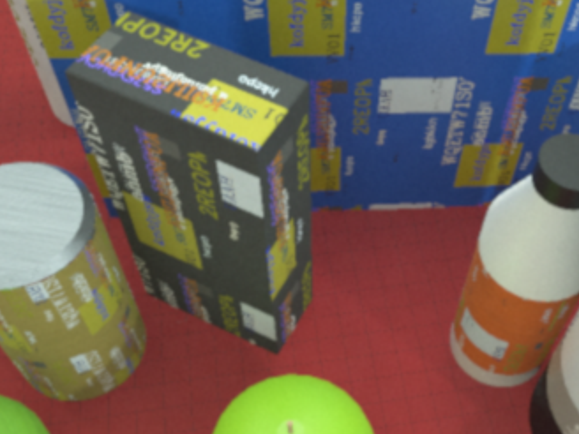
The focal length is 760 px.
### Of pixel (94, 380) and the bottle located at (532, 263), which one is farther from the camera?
pixel (94, 380)

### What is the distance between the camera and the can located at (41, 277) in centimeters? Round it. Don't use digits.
thirty-two centimetres

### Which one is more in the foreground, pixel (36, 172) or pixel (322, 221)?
pixel (36, 172)

